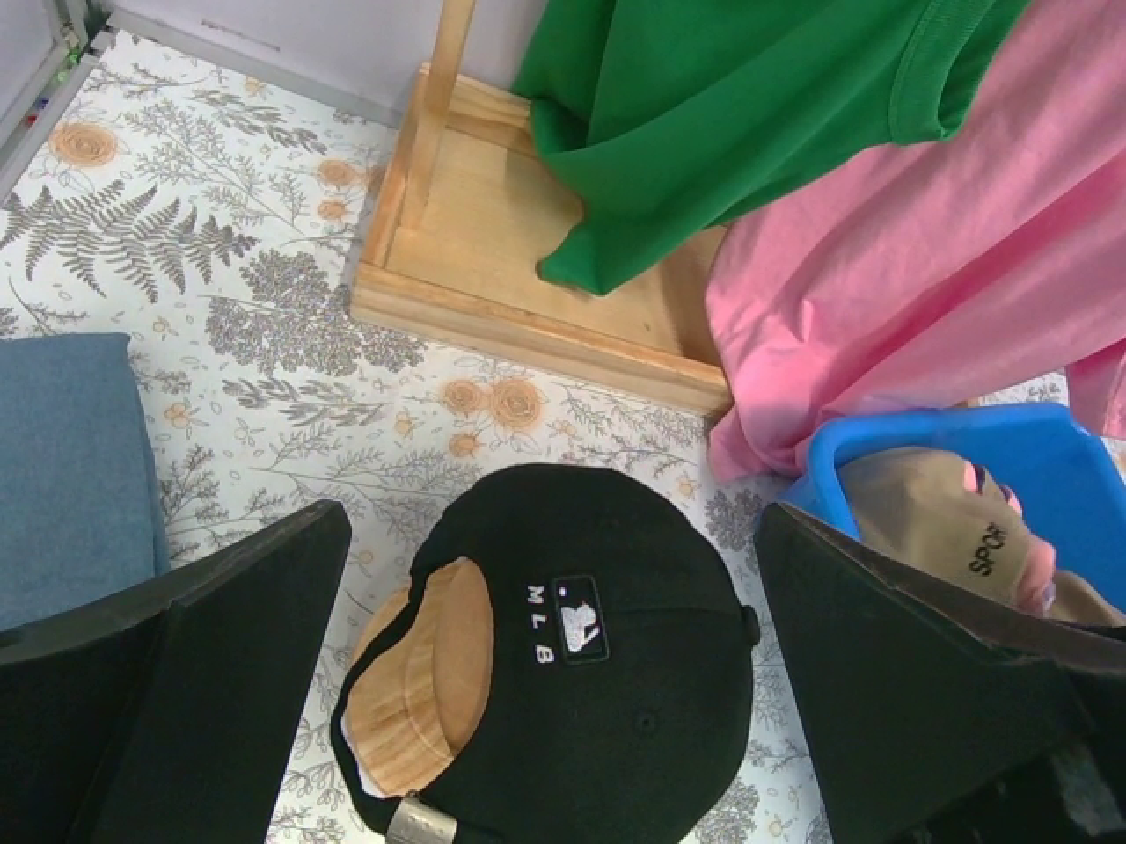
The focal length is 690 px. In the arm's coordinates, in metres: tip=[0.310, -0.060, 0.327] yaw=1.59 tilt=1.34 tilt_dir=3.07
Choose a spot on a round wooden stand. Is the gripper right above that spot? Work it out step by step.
Round wooden stand: at (424, 676)
Going straight down, the gripper lands at: (448, 609)
Offset right in the picture ≈ -0.005 m
Offset up in the picture ≈ -0.022 m
Picture right, in the arm's axes = (cos(yaw), sin(yaw)) = (cos(1.59), sin(1.59)) = (-0.019, 1.000)
Picture up, in the arm's axes = (-sin(yaw), cos(yaw)) = (-1.000, -0.019)
Move = offset right × picture right + offset up × picture up = -0.005 × (-0.019, 1.000) + (-0.022) × (-1.000, -0.019) = (0.022, -0.005) m
Goal = tip + move = (0.310, -0.060) + (0.022, -0.005) = (0.332, -0.065) m
Distance to move = √(0.022² + (-0.005)²) = 0.023 m
Lined up (within 0.02 m)? 0.023 ≥ 0.02, so no
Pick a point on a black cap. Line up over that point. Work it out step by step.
Black cap: at (590, 705)
Going straight down, the gripper lands at: (448, 609)
Offset right in the picture ≈ 0.043 m
Offset up in the picture ≈ -0.032 m
Picture right, in the arm's axes = (cos(yaw), sin(yaw)) = (cos(1.59), sin(1.59)) = (-0.019, 1.000)
Picture up, in the arm's axes = (-sin(yaw), cos(yaw)) = (-1.000, -0.019)
Move = offset right × picture right + offset up × picture up = 0.043 × (-0.019, 1.000) + (-0.032) × (-1.000, -0.019) = (0.031, 0.044) m
Goal = tip + move = (0.310, -0.060) + (0.031, 0.044) = (0.341, -0.016) m
Distance to move = √(0.031² + 0.044²) = 0.054 m
Lined up before the move (within 0.02 m)? 0.054 ≥ 0.02, so no
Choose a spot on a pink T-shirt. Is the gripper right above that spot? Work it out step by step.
Pink T-shirt: at (915, 264)
Going straight down, the gripper lands at: (448, 609)
Offset right in the picture ≈ 0.297 m
Offset up in the picture ≈ 0.247 m
Picture right, in the arm's axes = (cos(yaw), sin(yaw)) = (cos(1.59), sin(1.59)) = (-0.019, 1.000)
Picture up, in the arm's axes = (-sin(yaw), cos(yaw)) = (-1.000, -0.019)
Move = offset right × picture right + offset up × picture up = 0.297 × (-0.019, 1.000) + 0.247 × (-1.000, -0.019) = (-0.253, 0.292) m
Goal = tip + move = (0.310, -0.060) + (-0.253, 0.292) = (0.057, 0.232) m
Distance to move = √((-0.253)² + 0.292²) = 0.386 m
Lined up (within 0.02 m)? 0.386 ≥ 0.02, so no
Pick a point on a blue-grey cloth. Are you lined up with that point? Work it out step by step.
Blue-grey cloth: at (62, 477)
Going straight down, the gripper lands at: (448, 609)
Offset right in the picture ≈ -0.185 m
Offset up in the picture ≈ 0.094 m
Picture right, in the arm's axes = (cos(yaw), sin(yaw)) = (cos(1.59), sin(1.59)) = (-0.019, 1.000)
Picture up, in the arm's axes = (-sin(yaw), cos(yaw)) = (-1.000, -0.019)
Move = offset right × picture right + offset up × picture up = -0.185 × (-0.019, 1.000) + 0.094 × (-1.000, -0.019) = (-0.090, -0.187) m
Goal = tip + move = (0.310, -0.060) + (-0.090, -0.187) = (0.220, -0.247) m
Distance to move = √((-0.090)² + (-0.187)²) = 0.208 m
Lined up (within 0.02 m)? 0.208 ≥ 0.02, so no
